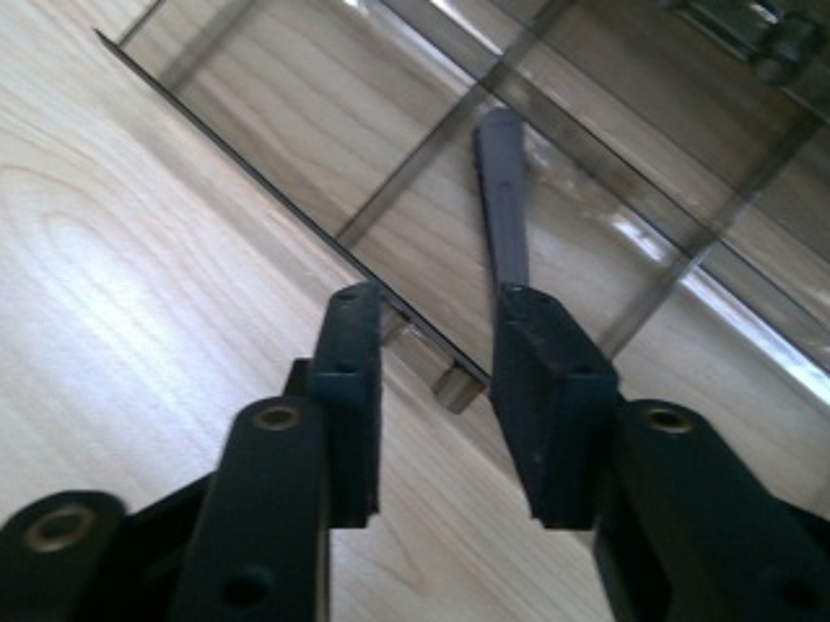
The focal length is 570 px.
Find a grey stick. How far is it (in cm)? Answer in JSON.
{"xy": [501, 195], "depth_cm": 15.7}
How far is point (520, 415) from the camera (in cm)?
8.4
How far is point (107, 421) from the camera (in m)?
0.161
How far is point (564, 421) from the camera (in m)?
0.073
